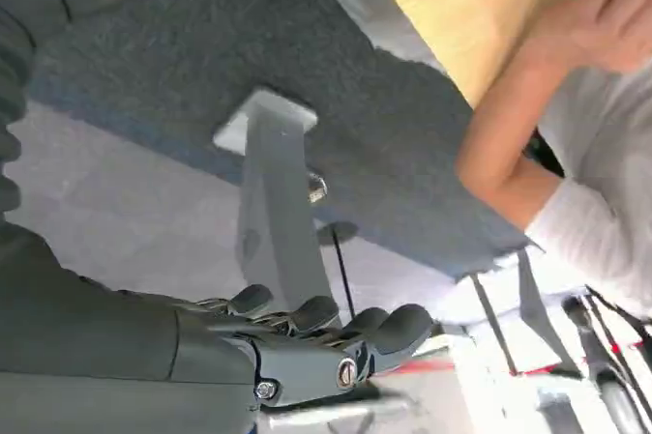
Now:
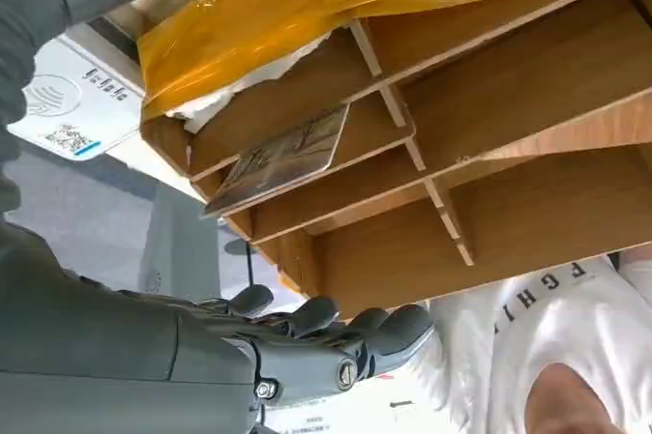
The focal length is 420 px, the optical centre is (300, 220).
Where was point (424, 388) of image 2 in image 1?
[596, 251]
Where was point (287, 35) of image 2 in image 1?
out of view
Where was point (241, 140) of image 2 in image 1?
out of view
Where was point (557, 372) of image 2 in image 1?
out of view
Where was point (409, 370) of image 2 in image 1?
[570, 242]
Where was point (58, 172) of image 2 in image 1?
[151, 158]
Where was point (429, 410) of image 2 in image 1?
[608, 280]
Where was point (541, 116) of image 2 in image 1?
out of view
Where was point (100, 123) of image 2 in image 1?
out of view
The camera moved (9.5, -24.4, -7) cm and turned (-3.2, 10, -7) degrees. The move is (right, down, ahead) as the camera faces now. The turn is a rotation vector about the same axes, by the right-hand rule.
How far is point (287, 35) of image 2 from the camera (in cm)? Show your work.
In image 1: out of view, so can't triangulate
Depth ≈ 15.5 cm
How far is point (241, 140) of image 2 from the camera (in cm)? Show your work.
In image 1: out of view, so can't triangulate
Depth ≈ 18.6 cm
